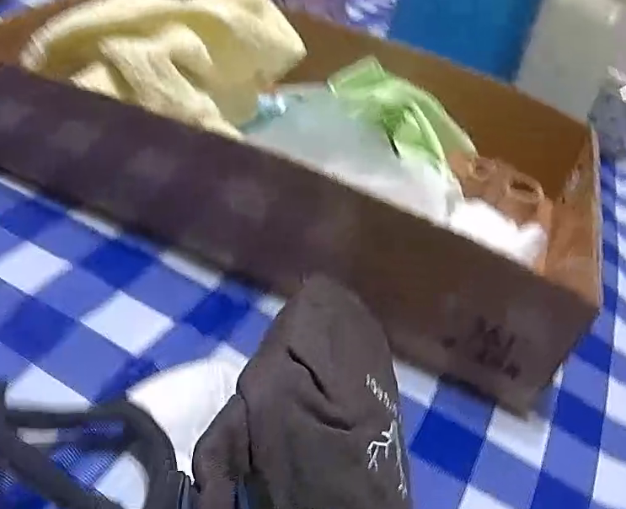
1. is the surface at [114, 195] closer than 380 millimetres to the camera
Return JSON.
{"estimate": true}
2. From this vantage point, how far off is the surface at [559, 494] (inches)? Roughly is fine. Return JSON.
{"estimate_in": 9}
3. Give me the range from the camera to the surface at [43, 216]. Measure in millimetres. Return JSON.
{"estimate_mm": 289}
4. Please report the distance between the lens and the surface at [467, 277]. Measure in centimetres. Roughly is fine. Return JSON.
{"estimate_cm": 24}
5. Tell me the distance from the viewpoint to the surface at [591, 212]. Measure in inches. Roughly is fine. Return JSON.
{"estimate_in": 12}
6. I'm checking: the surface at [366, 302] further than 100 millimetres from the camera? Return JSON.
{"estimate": true}
